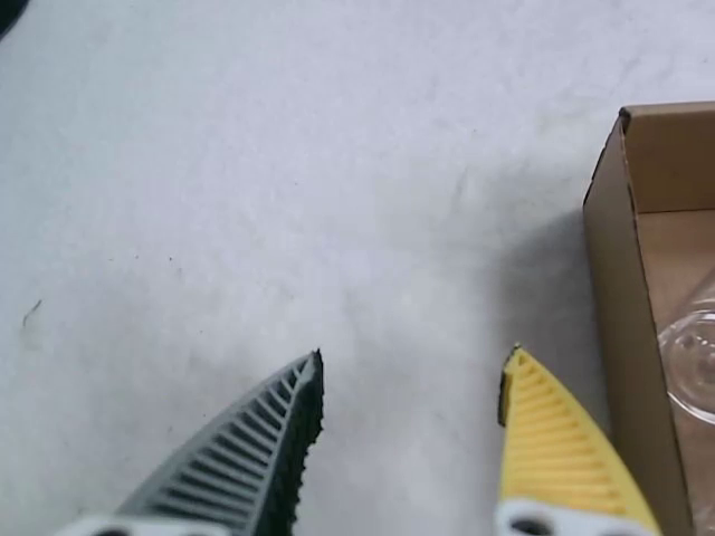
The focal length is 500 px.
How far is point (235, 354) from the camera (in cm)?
19.3
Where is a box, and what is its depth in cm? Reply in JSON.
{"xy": [649, 206], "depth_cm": 19.1}
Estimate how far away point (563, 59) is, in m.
0.24
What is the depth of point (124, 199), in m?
0.24
